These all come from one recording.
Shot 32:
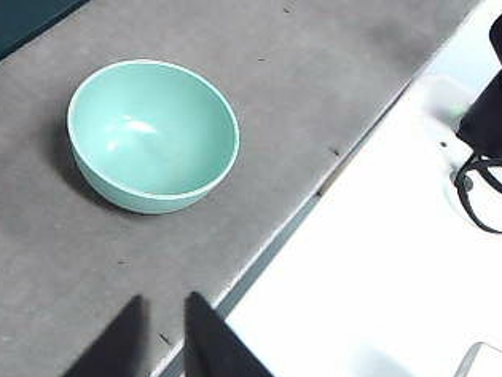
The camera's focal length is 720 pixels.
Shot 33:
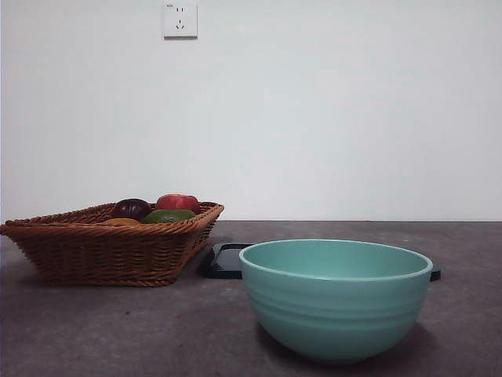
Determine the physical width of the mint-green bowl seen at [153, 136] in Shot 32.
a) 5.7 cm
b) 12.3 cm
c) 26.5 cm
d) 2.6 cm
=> b
